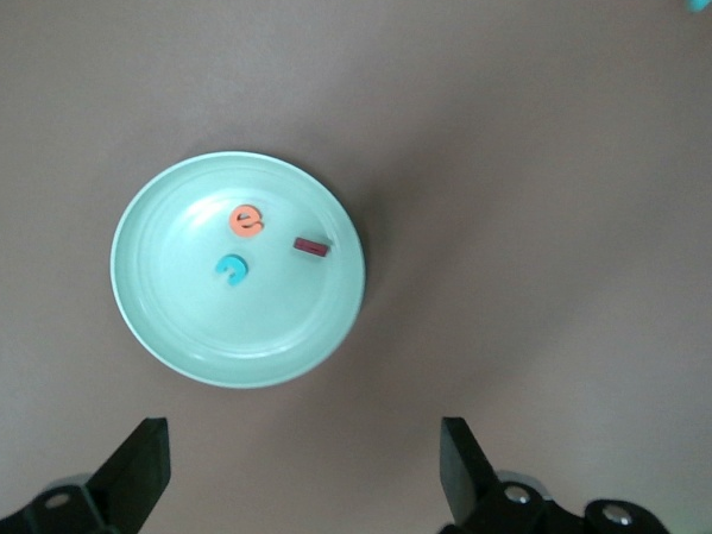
### camera to the green plate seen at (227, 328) distance pls
A: 0.62m
B: 0.16m
C: 0.39m
D: 0.25m
C

### Give the horizontal offset in the image from the fingertips to the green plate.
A: 0.08m left
B: 0.08m right
A

